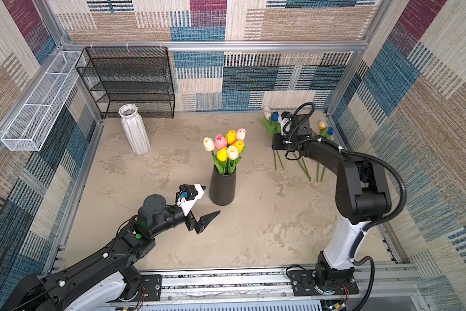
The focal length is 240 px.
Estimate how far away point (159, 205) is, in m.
0.60
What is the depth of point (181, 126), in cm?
118.8
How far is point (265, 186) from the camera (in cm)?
97.0
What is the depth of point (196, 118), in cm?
119.8
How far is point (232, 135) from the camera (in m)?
0.72
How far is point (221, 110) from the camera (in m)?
1.27
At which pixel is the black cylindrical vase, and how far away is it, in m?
(225, 184), 0.886 m
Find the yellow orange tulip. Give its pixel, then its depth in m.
(231, 135), 0.722 m
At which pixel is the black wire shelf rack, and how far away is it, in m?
(149, 89), 1.173 m
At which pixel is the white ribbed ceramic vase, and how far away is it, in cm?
(143, 145), 104.3 cm
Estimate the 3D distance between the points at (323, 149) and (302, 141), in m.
0.08
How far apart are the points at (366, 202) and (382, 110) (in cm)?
56.6
